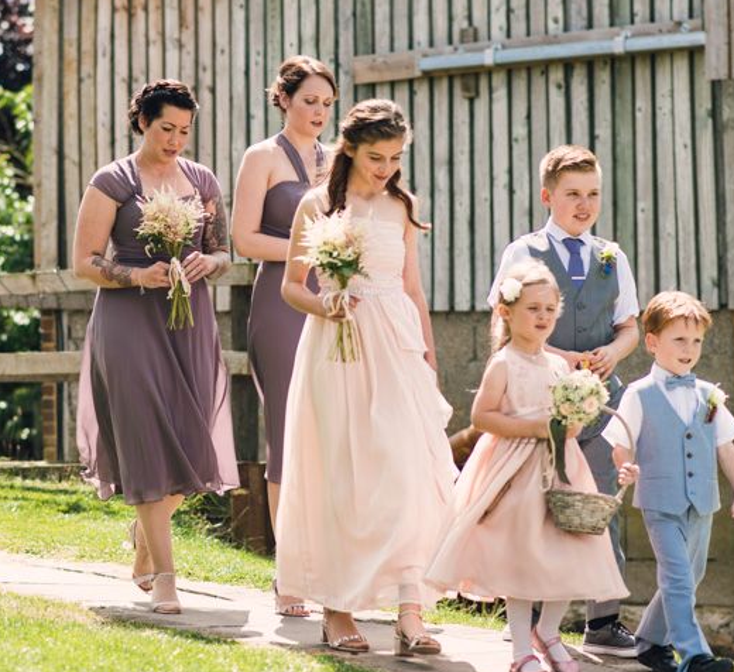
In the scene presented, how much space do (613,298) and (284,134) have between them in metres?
1.53

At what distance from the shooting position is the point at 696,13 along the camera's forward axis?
42.8 ft

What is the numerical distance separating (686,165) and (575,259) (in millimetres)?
6117

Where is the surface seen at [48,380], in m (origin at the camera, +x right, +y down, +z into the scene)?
(-2.27, 0.32, 13.37)

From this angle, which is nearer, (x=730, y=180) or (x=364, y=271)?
(x=364, y=271)

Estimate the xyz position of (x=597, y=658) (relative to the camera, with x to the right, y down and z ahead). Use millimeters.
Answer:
(866, 1210, 7087)

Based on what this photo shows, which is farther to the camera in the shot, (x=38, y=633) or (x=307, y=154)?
(x=307, y=154)

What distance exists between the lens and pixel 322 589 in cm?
668

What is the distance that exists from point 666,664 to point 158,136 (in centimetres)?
291

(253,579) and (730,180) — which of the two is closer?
(253,579)

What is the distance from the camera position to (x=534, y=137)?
44.7 feet

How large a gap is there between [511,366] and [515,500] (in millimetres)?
478

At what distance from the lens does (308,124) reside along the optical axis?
764cm

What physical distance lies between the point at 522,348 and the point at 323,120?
1541 mm

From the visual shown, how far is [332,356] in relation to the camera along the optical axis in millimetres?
6728

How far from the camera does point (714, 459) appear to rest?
6.73m

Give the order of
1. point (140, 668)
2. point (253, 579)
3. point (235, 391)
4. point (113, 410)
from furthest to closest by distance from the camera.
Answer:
point (235, 391) > point (253, 579) > point (113, 410) > point (140, 668)

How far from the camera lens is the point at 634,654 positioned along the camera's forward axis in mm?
7121

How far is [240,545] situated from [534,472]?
16.0 feet

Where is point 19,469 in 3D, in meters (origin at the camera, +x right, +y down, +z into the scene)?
(-2.45, 0.94, 13.21)

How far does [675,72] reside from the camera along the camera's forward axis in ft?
43.2

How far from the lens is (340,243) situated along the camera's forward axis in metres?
6.47

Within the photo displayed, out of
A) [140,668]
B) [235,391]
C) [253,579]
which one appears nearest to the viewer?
[140,668]
